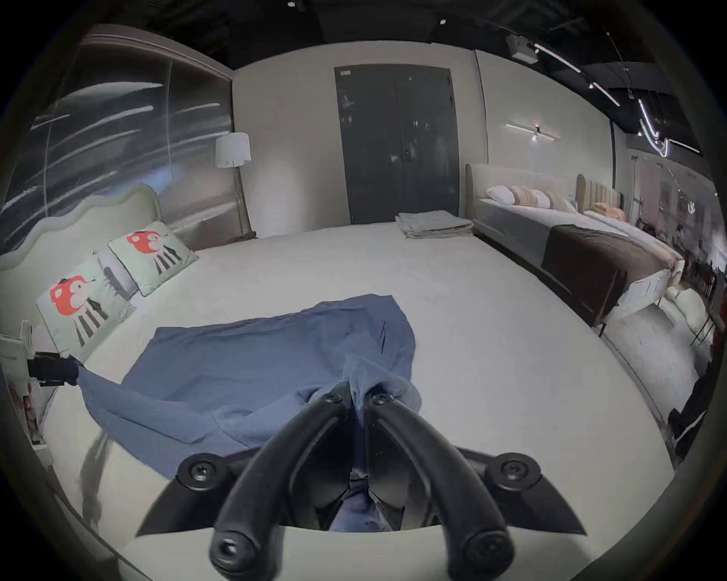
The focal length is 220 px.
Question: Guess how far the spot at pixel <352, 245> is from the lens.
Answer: The depth is 81 centimetres.

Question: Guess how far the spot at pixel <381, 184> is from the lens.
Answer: The depth is 241 centimetres.

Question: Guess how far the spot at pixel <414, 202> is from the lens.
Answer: The depth is 252 centimetres.

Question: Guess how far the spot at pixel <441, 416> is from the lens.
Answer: The depth is 22 centimetres.

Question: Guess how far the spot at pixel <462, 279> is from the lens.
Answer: The depth is 50 centimetres.

